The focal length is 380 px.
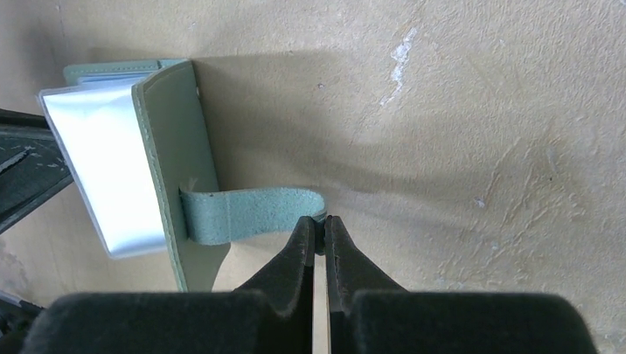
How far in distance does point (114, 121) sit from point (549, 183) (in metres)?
0.178

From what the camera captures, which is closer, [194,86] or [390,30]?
[390,30]

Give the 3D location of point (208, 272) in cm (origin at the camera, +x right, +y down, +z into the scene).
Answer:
(-5.0, 4.6, 18.4)

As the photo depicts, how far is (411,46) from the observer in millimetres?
136

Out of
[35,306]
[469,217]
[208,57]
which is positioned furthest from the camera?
[35,306]

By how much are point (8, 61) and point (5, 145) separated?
0.122 m

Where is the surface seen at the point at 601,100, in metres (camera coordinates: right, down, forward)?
(0.089, -0.024, 0.114)

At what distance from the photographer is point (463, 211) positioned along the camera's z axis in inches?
5.87

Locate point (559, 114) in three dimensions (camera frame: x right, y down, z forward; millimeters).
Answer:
(81, -20, 121)

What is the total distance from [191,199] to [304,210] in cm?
4.6

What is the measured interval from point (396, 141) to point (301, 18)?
0.203ft

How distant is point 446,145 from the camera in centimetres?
14.3

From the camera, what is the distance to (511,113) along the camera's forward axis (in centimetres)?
12.8

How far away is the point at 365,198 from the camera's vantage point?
0.169 meters

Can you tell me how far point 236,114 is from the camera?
0.614 ft

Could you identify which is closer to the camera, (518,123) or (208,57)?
(518,123)

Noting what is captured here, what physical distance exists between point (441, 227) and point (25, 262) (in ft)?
1.413

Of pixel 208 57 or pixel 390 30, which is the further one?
pixel 208 57

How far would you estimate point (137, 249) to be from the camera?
0.198 metres

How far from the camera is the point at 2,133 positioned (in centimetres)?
18.3

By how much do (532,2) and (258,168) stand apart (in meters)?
0.133

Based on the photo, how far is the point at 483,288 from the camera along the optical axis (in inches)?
6.19

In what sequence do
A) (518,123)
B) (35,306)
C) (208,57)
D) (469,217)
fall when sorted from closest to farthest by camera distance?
(518,123)
(469,217)
(208,57)
(35,306)
